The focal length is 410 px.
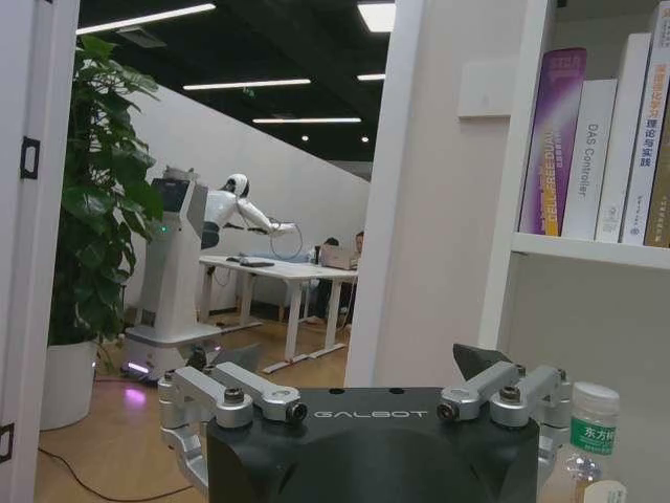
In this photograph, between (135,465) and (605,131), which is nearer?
(605,131)

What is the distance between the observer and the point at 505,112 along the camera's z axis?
63.2cm

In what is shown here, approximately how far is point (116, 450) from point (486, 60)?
2027 millimetres

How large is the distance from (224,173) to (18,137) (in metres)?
2.94

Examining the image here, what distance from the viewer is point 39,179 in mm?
1256

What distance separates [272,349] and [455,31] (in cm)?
312.8

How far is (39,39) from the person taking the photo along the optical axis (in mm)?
1232

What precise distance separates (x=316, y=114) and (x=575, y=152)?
6309 mm

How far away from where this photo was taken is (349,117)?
20.340 feet

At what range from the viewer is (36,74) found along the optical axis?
4.050 ft

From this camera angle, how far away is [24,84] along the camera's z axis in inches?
47.00

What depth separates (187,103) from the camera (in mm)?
3738

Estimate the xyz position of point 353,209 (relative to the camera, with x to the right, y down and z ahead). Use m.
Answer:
(0.274, -0.682, 5.996)

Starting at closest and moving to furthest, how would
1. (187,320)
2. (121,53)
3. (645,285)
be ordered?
1. (645,285)
2. (187,320)
3. (121,53)

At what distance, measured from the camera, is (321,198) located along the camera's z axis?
17.661 feet

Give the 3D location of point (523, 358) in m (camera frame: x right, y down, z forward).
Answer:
(0.285, 0.154, 0.616)

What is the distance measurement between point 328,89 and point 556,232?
6247 millimetres

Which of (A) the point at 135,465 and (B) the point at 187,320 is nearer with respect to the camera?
(A) the point at 135,465

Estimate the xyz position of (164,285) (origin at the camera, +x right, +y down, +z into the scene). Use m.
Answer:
(-1.005, 0.174, 2.448)

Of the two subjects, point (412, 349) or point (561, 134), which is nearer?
point (561, 134)

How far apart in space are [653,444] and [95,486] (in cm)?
178.7

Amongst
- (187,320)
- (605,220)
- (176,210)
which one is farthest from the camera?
(187,320)

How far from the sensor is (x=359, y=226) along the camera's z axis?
6.02 metres
